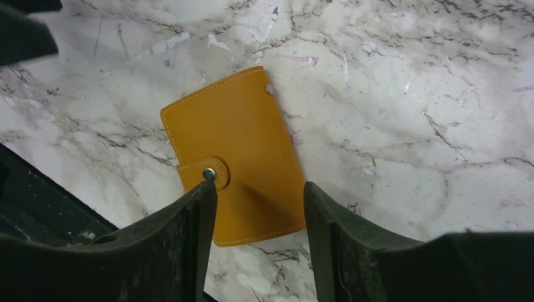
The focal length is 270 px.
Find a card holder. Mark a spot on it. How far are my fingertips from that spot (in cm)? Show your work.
Where the fingertips would meet: at (259, 187), depth ≈ 14.9 cm
Card holder: at (223, 124), depth ≈ 17.3 cm
Ahead = object depth - fingertip depth = 17.3 - 14.9 = 2.4 cm
Right of the fingertips ≈ -2.3 cm
Down from the fingertips ≈ -3.7 cm
Total distance = √(ahead² + right² + down²) = √(2.4² + (-2.3)² + (-3.7)²) = 5.0 cm
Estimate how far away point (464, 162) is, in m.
0.155
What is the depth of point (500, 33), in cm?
14.1
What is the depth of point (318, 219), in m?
0.099
